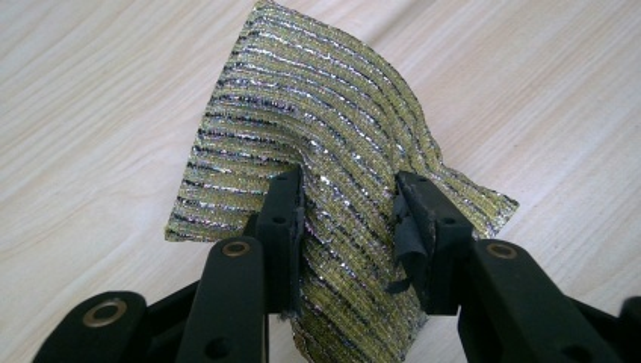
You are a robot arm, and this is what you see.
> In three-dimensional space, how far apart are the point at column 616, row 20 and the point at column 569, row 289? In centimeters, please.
Best guess: 14.7 centimeters.
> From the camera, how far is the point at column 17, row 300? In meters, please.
I'd say 0.165 meters.
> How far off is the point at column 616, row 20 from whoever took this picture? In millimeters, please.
Close to 178 millimeters.
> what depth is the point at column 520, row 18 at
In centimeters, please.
It's roughly 18.1 centimeters from the lens.
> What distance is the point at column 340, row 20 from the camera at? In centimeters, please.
Roughly 18.7 centimeters from the viewpoint.
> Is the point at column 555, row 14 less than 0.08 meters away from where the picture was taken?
no
